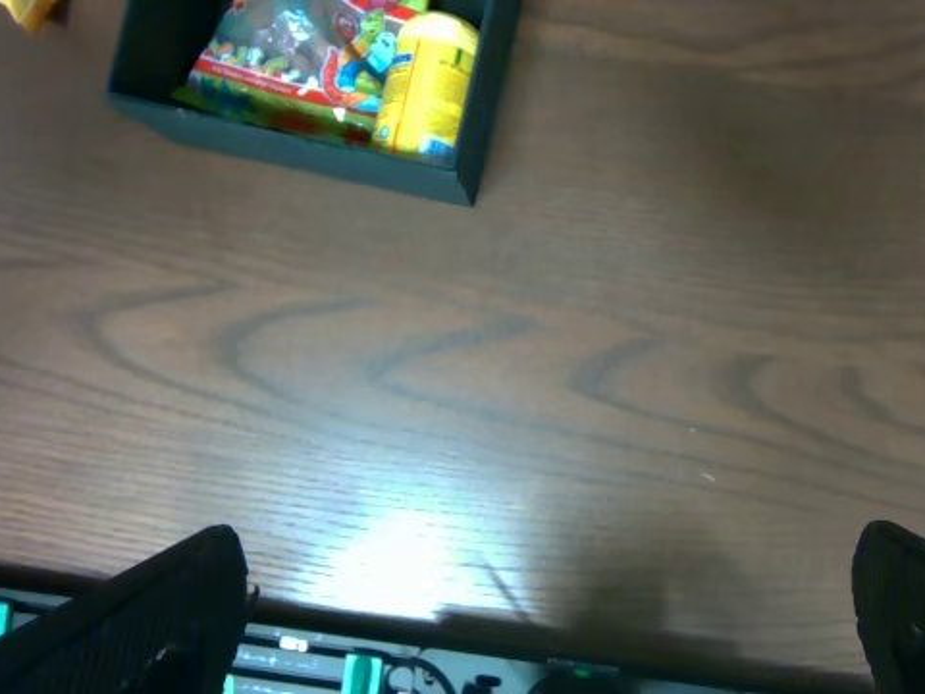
Prompt: Relative to the gripper, where exactly is the box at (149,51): left/right, above/below, ahead/behind?
Response: 230 millimeters left; 77 millimeters up; 325 millimeters forward.

